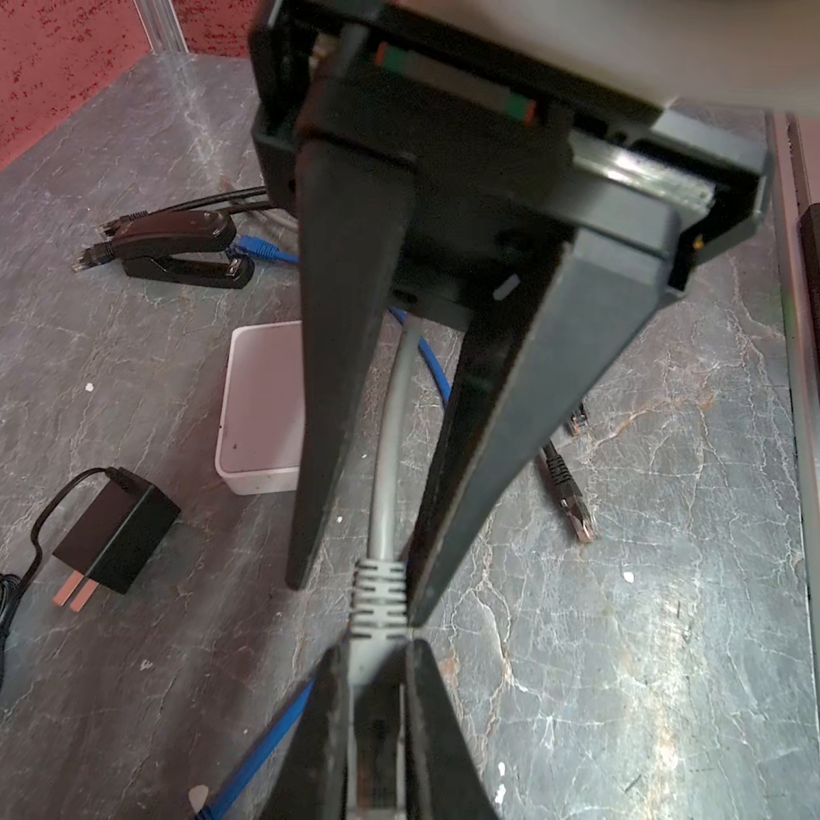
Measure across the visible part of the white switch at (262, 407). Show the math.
Actual span ≈ 10.5 cm
Edge pixels: (254, 494), (270, 323)
Apparent span = √((270 - 254)² + (494 - 323)²) = 172 px
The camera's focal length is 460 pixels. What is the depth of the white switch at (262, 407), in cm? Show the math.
Distance from the camera = focal length × actual span / apparent span = 460 × 10.5 / 172 = 28.1 cm
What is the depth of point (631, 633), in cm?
21.4
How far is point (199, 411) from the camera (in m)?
0.300
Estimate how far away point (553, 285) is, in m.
0.082
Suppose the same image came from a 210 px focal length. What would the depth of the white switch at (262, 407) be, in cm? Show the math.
Distance from the camera = focal length × actual span / apparent span = 210 × 10.5 / 172 = 12.8 cm
